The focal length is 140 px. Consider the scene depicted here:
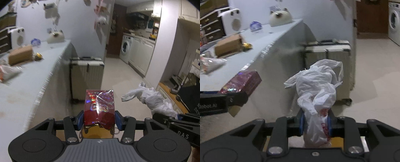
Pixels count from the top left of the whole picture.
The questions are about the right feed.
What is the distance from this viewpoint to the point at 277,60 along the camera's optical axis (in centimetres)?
58.4

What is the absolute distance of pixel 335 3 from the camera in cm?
90.7

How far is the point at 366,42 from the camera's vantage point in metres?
2.399

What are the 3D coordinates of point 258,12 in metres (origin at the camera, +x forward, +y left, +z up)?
(1.098, 0.403, 0.622)

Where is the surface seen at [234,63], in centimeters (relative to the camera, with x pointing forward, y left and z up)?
(42.8, 22.6, 5.7)

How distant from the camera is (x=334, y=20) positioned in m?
0.989

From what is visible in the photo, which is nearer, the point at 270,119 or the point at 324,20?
the point at 270,119

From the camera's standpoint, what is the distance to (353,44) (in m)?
1.063

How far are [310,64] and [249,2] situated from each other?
834 millimetres

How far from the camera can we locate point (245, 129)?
83 mm

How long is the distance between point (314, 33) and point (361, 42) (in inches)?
69.17

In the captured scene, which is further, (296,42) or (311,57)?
(311,57)

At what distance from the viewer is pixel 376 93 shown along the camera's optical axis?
1.195 metres

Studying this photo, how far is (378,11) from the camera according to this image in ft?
7.849

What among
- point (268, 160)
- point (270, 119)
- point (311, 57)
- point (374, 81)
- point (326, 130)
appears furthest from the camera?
point (374, 81)

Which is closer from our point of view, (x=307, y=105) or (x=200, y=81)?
(x=307, y=105)

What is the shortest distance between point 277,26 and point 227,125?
77.1 centimetres

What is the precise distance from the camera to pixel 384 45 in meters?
2.133

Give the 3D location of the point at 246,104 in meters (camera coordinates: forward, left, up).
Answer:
(0.380, 0.160, -0.068)

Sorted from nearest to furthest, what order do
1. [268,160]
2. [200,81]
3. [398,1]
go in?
[268,160] → [200,81] → [398,1]

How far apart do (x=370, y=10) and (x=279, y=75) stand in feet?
9.574

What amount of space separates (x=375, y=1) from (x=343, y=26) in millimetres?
2258

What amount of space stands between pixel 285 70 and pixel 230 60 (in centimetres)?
29.0
